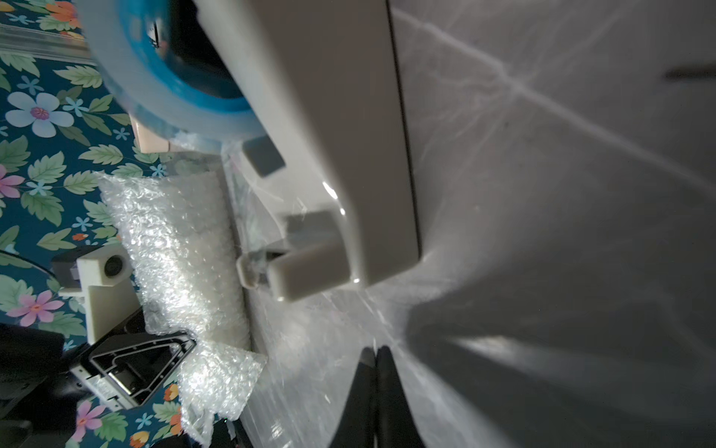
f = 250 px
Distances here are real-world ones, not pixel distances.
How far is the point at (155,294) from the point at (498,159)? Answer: 286 mm
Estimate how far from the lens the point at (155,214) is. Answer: 198 mm
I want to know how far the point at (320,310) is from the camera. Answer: 148 mm
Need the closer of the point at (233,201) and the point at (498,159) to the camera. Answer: the point at (498,159)
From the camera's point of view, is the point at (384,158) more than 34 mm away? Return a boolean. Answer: true
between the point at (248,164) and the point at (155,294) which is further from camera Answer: the point at (155,294)
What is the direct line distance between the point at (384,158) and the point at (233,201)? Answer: 205 mm
